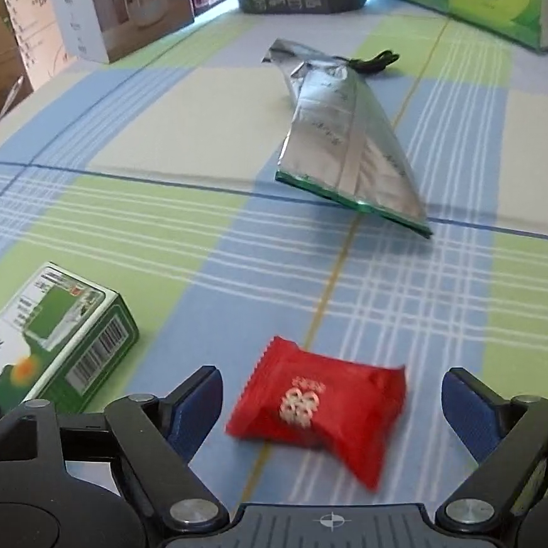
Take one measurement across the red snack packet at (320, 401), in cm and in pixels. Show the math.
Actual size: about 5.3 cm
Edges: (252, 375), (389, 429)
Size in the image = sqrt((389 - 252)^2 + (429 - 375)^2) = 147 px
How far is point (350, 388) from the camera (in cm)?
15.5
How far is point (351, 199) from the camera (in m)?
0.22
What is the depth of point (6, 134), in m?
0.39
